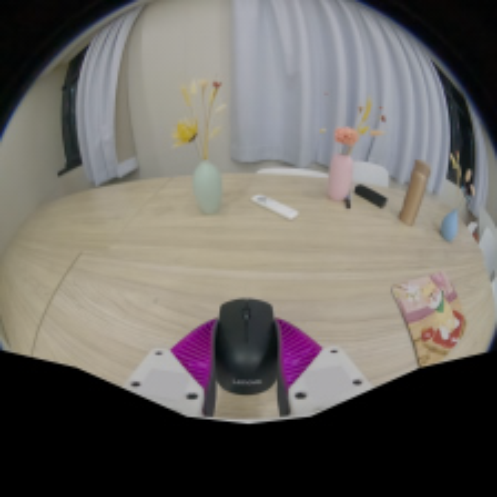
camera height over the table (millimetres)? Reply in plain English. The camera is 256 mm above the table.
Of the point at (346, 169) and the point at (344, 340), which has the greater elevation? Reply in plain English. Of the point at (346, 169) and the point at (344, 340), the point at (346, 169) is higher.
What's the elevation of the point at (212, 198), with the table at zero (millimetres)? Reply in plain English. Measured up from the table, the point at (212, 198) is at 49 mm.
